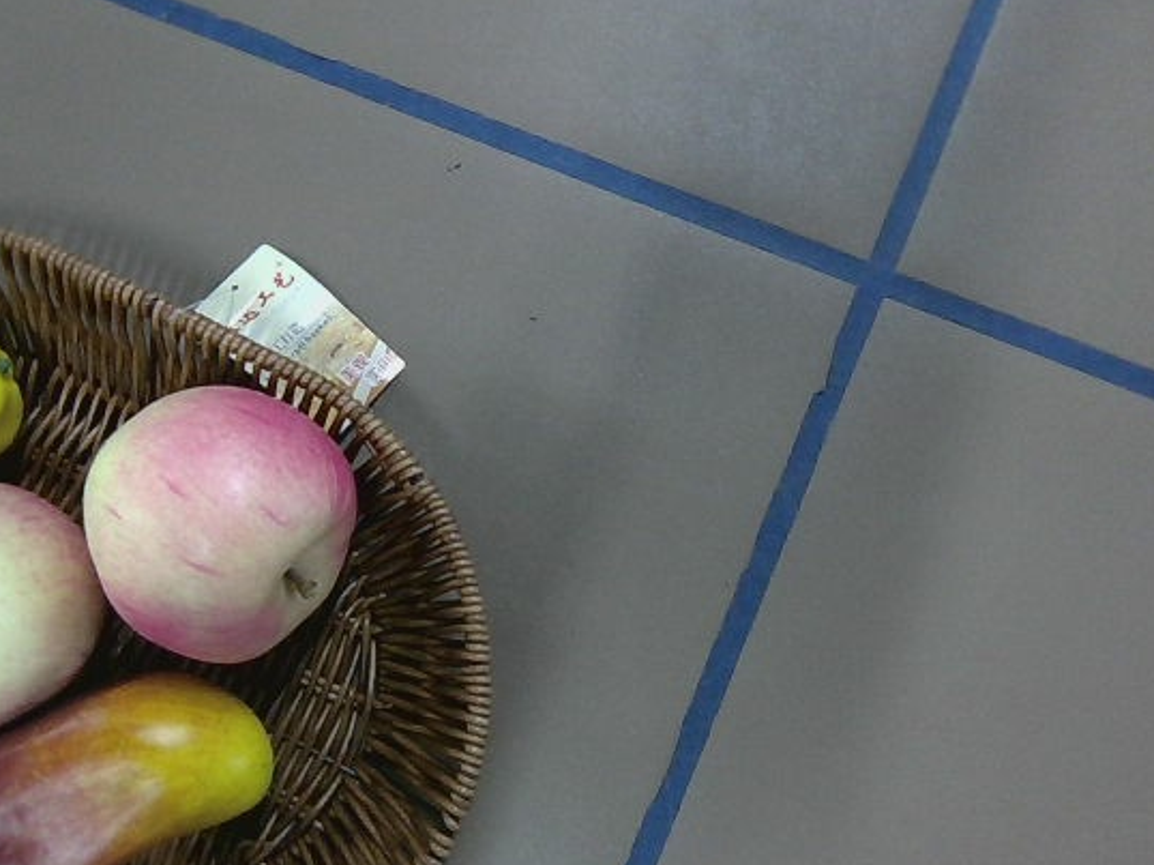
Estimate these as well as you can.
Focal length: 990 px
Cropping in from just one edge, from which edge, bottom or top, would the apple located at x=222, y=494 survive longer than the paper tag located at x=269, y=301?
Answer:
top
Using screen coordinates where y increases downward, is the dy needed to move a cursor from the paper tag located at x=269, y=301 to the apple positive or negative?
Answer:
positive
